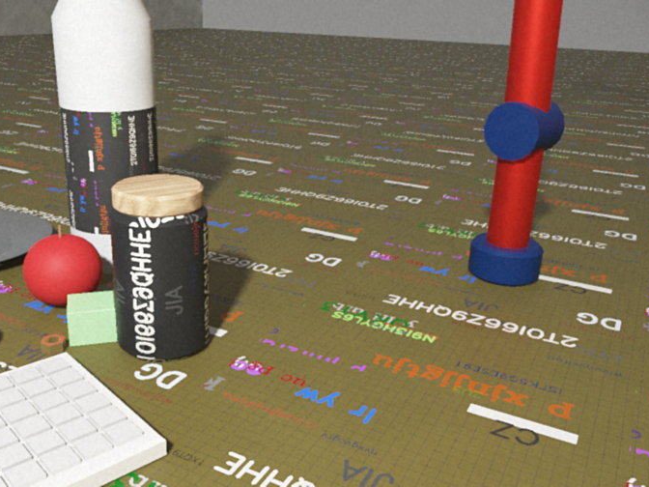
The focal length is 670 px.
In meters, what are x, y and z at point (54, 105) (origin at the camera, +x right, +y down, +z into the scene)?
(-0.637, -0.325, 1.541)

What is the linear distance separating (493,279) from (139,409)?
0.36 meters

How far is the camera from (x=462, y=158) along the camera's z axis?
46.18 inches

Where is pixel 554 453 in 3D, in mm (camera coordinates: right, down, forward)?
(139, 127, 411)

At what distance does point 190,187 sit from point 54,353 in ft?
0.53

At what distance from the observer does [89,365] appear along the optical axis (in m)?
0.47

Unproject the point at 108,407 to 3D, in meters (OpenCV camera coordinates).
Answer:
(-0.131, 0.100, 0.400)

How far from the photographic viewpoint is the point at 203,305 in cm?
48.8

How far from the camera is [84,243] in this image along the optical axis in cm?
55.3

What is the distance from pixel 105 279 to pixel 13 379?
0.661ft

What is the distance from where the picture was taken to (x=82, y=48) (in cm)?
56.0

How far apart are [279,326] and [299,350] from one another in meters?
0.04

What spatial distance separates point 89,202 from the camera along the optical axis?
0.61m

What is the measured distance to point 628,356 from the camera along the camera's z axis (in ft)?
1.75

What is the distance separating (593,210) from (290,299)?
1.660 ft

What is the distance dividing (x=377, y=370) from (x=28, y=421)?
0.781 ft

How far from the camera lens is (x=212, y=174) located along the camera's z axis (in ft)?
3.29

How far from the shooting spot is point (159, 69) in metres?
2.38
